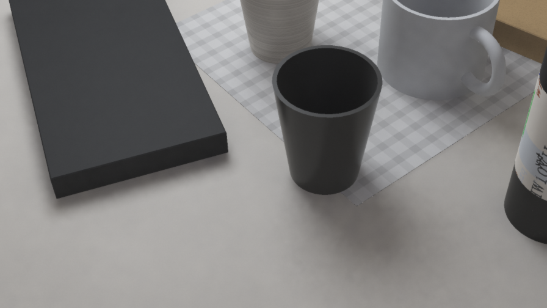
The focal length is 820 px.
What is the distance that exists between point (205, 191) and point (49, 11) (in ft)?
0.772

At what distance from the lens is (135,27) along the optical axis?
67.8 cm

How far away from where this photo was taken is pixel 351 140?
0.531 metres

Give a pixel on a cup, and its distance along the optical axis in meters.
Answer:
(326, 137), 0.522 meters

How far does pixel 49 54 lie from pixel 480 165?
1.134ft

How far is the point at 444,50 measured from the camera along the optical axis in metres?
0.603

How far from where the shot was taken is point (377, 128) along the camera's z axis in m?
0.619

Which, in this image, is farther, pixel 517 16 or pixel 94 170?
pixel 517 16

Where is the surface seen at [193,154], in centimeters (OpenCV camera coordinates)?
(-5.8, 0.1, 59.4)

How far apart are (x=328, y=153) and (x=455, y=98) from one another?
15.6cm

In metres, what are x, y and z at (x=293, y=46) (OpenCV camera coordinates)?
(0.016, -0.087, 0.660)

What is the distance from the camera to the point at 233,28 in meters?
0.708

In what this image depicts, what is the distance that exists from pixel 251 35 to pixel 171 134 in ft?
0.406

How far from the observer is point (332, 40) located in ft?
2.275

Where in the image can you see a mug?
(440, 47)

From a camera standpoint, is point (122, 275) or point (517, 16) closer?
point (122, 275)

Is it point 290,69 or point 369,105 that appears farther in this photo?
point 290,69

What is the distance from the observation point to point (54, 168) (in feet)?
1.864

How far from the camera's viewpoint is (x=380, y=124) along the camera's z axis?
0.622 meters
